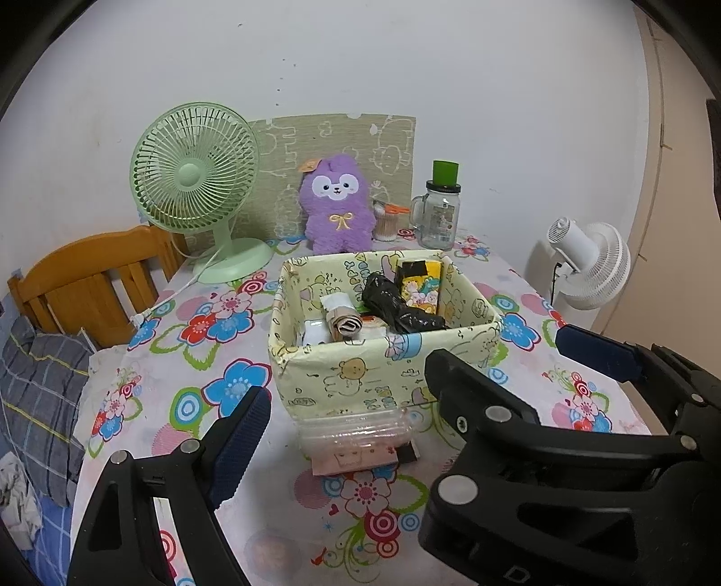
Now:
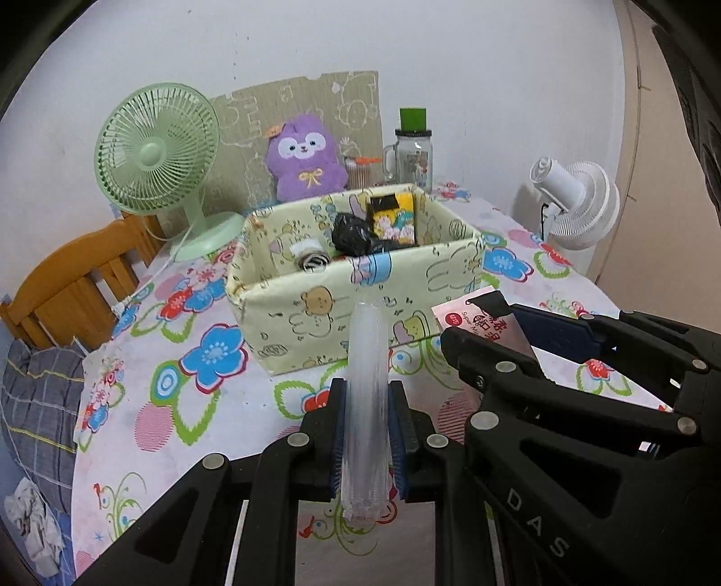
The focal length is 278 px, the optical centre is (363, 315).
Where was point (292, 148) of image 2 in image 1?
[326, 187]
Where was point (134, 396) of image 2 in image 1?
[153, 415]
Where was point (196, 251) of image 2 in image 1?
[221, 275]
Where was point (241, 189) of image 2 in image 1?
[270, 217]
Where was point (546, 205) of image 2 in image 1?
[560, 265]
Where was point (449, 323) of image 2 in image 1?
moved
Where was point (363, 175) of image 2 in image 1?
[390, 222]
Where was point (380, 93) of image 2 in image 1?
[415, 141]
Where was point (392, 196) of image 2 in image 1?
[422, 263]
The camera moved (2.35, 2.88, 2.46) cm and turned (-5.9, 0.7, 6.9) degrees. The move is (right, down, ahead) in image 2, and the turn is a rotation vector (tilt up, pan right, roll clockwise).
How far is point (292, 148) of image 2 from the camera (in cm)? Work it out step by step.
Same point in image 1: (326, 187)
Lens distortion: too large to triangulate
Depth by eye ≈ 43.8 cm
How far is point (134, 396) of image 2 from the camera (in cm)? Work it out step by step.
Same point in image 1: (153, 415)
Lens distortion: too large to triangulate
Depth by eye ≈ 22.0 cm
